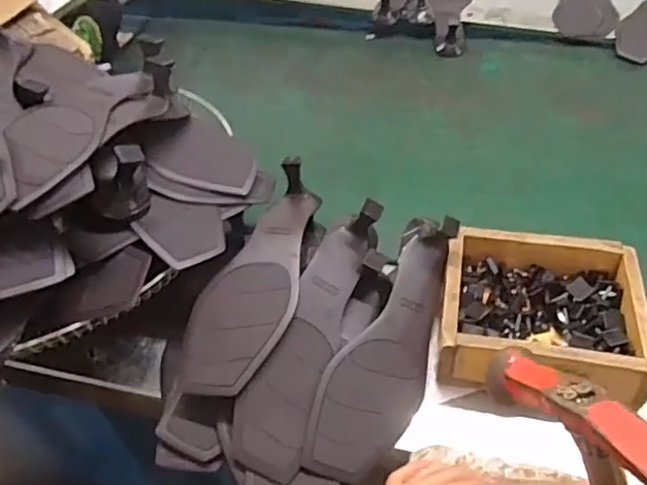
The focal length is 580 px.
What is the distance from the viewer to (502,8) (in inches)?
39.52

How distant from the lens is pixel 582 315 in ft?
1.725

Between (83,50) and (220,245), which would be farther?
(83,50)

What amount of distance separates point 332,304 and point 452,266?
11.8 cm

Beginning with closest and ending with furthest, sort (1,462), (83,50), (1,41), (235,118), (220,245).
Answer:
(220,245) → (1,41) → (83,50) → (235,118) → (1,462)

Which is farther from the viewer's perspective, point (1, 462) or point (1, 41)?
point (1, 462)

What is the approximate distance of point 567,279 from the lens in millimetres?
554

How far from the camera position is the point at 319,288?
0.530 meters

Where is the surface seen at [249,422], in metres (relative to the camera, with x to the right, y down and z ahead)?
(-0.057, 0.143, 0.478)

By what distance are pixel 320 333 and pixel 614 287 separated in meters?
0.285

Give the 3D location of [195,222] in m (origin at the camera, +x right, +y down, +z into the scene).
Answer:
(-0.117, -0.019, 0.561)

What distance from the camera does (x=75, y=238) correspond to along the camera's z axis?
52.9 centimetres

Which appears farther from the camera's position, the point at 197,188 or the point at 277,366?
the point at 197,188

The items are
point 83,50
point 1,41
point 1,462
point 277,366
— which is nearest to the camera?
point 277,366

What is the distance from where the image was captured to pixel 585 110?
83.6 cm

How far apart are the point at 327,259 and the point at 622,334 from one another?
27.6 cm

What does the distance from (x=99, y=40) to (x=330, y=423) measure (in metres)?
0.797

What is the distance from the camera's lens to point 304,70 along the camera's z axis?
979mm

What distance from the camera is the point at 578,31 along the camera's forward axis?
0.949m

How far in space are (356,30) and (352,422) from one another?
813 millimetres

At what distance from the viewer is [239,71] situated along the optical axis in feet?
3.185

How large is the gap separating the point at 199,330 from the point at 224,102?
52.8cm

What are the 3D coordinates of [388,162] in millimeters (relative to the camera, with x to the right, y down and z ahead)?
(86, -103, 739)
